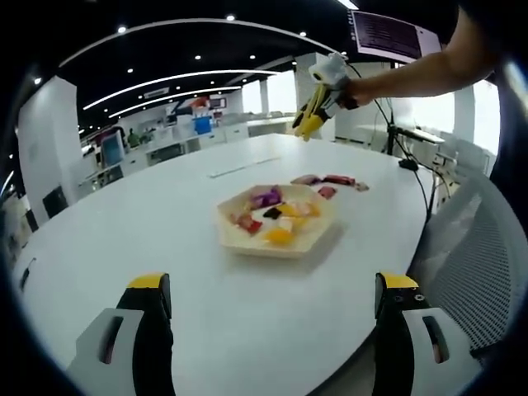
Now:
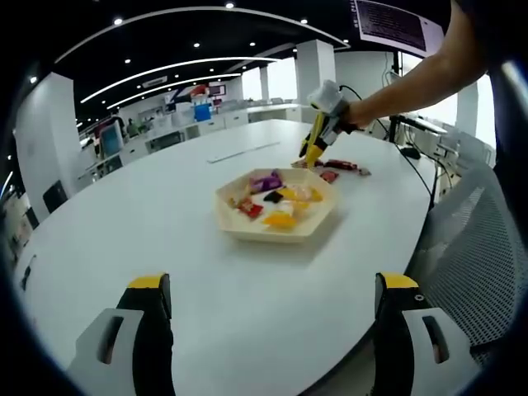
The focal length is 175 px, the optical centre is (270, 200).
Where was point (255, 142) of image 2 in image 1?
[255, 157]
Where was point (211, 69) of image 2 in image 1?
[212, 82]
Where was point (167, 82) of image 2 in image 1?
[169, 94]
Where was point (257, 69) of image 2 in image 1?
[257, 82]
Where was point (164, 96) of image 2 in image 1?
[165, 107]
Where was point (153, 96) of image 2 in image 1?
[155, 107]
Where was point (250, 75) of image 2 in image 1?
[250, 88]
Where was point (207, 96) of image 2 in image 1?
[208, 109]
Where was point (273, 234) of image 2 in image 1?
[272, 250]
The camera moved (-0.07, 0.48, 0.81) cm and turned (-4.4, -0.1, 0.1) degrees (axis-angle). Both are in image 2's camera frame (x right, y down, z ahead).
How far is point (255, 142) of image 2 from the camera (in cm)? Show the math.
Same point in image 1: (255, 157)
Lens distortion: small
Without the rotation = (255, 157) rotated by (4.4, 0.1, -0.1) degrees = (255, 142)
Parallax in x = 255 - 255 = 0 px, too small to triangulate
Estimated depth ≈ 72.1 cm
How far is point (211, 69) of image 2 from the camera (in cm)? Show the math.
Same point in image 1: (212, 82)
Lens distortion: too large to triangulate
Estimated depth ≈ 493.6 cm
